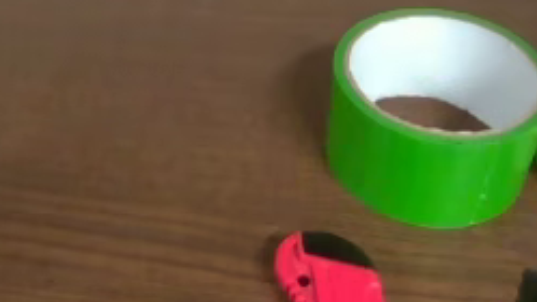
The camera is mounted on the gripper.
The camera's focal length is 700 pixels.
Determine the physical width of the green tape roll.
~8 cm.
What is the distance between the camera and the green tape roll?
~27 cm.
